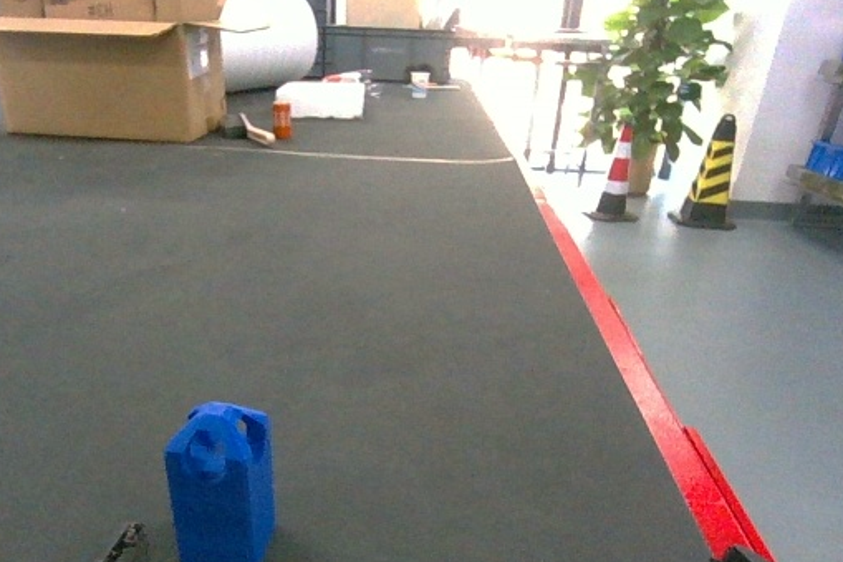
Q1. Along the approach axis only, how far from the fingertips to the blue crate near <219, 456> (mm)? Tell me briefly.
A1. Something like 193 millimetres.

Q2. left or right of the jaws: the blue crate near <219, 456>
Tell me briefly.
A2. My answer: left.

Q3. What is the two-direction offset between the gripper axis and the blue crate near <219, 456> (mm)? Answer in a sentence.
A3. Move the gripper 81 millimetres to the left and 144 millimetres down.

